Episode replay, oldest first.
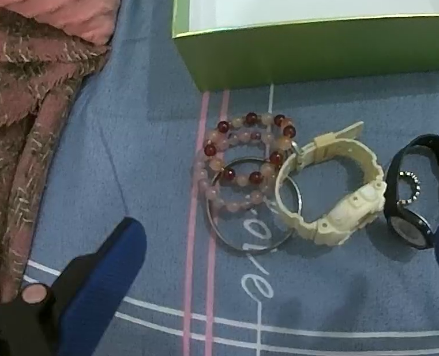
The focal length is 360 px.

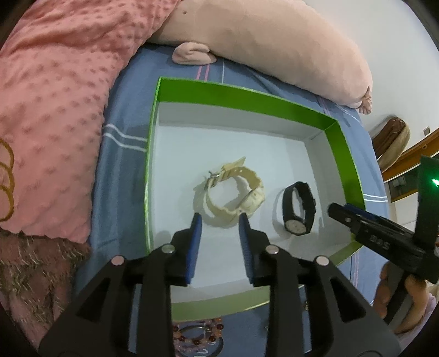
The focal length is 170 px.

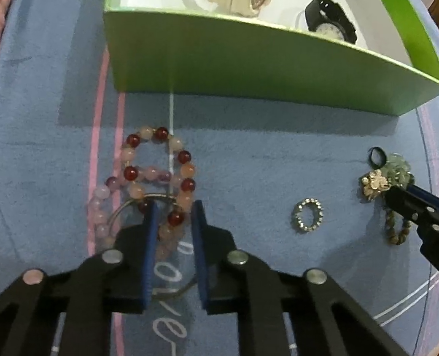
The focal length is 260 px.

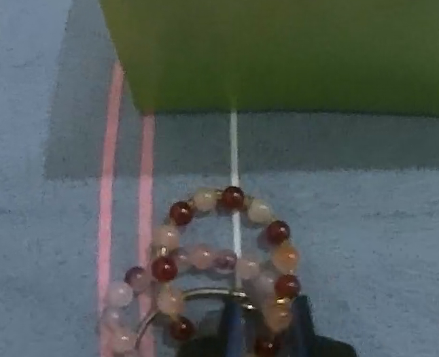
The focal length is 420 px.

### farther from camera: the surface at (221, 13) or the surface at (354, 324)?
the surface at (354, 324)

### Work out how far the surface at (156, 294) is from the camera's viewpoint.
0.132 metres

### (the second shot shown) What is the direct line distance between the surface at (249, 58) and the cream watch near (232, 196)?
0.269 metres

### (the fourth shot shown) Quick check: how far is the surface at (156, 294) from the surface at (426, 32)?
0.115 metres

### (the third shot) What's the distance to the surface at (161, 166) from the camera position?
0.147 metres

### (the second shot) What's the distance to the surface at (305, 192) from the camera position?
0.197 metres

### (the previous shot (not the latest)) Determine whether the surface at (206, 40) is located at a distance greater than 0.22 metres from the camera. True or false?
false

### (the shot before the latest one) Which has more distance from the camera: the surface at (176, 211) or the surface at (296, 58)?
the surface at (176, 211)

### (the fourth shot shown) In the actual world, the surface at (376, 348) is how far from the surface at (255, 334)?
0.043 metres

